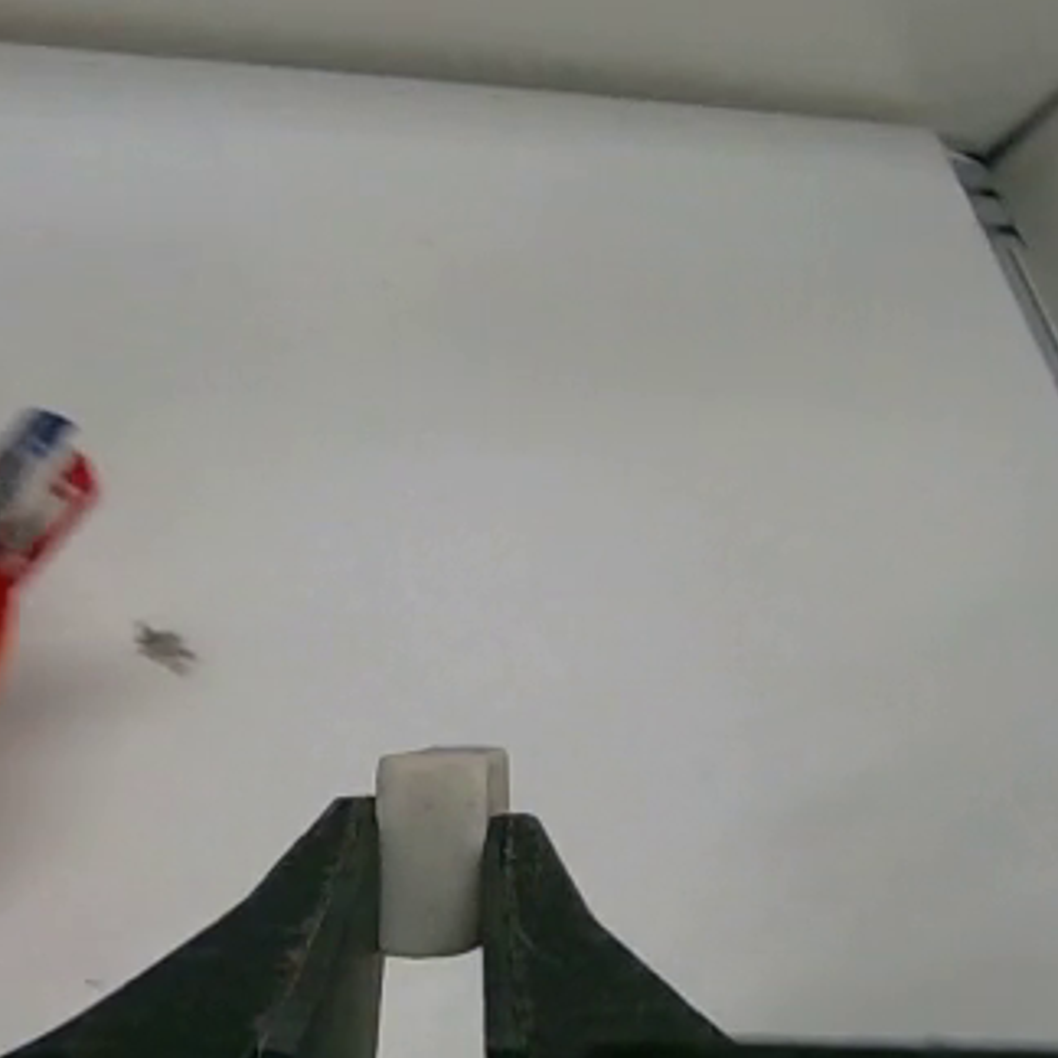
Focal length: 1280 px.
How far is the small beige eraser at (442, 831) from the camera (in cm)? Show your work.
True span ≈ 2.3 cm
Endpoints: (442, 749), (442, 955)
Span in the image = 955 - 749 = 206 px
Depth = focal length · true span / span in the image = 1280 · 2.3 / 206 = 14.3 cm
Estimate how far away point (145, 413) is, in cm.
47.6
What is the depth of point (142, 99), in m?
0.522
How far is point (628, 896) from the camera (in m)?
0.509
